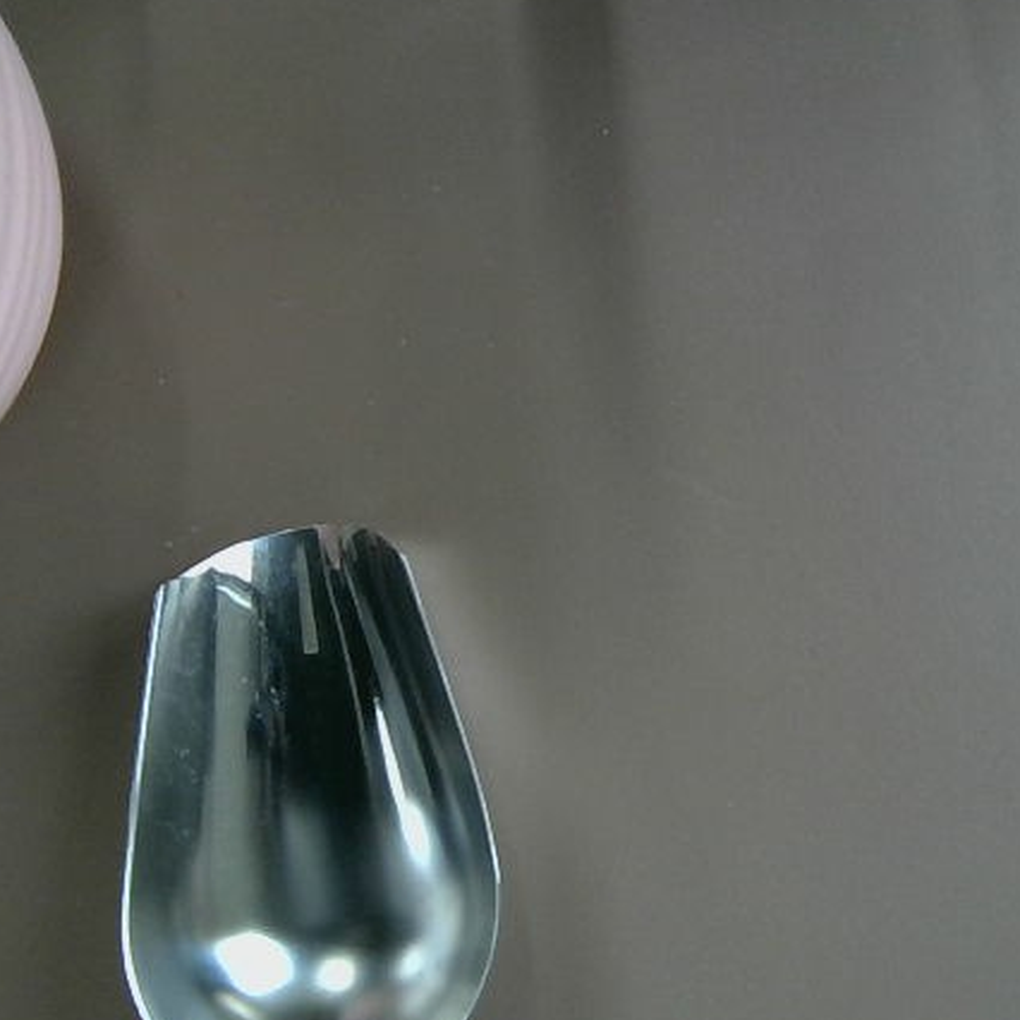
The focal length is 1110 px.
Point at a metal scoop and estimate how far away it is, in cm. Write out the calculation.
Position in the image: (317, 805)
Endpoints: (128, 811), (487, 811)
Apparent size = 487 − 128 = 359 px
Physical size ≈ 9.4 cm
Depth = focal length × physical size ÷ apparent size = 1110 × 9.4 ÷ 359 = 29.1 cm
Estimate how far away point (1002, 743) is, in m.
0.308
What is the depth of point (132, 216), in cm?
32.2
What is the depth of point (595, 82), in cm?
31.7
